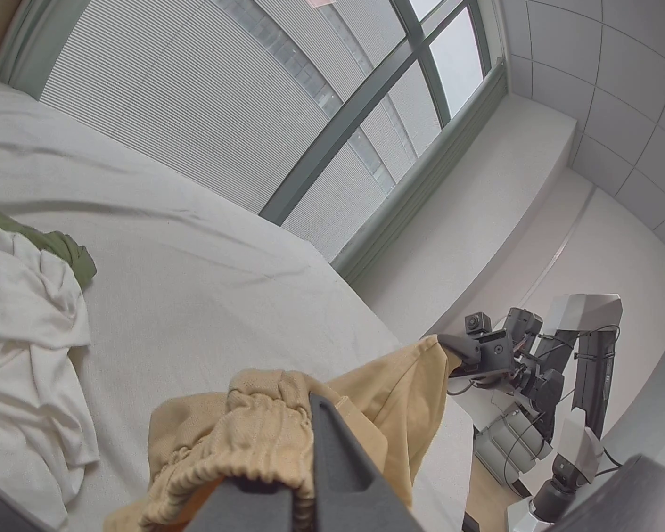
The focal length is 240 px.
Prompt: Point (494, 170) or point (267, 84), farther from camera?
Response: Point (494, 170)

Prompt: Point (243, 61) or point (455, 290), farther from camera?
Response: Point (455, 290)

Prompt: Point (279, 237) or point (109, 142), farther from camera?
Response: Point (279, 237)

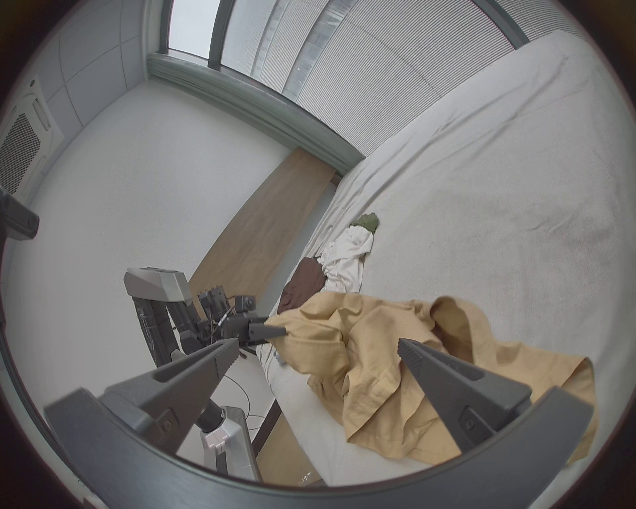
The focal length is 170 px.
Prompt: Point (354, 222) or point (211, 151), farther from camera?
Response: Point (211, 151)

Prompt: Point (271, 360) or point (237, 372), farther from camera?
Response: Point (237, 372)

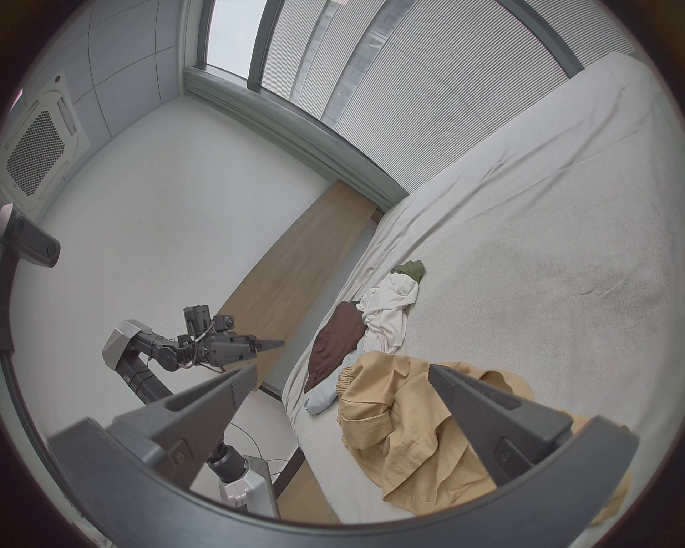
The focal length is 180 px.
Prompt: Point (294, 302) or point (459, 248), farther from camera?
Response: Point (294, 302)

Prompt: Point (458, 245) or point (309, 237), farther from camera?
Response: Point (309, 237)

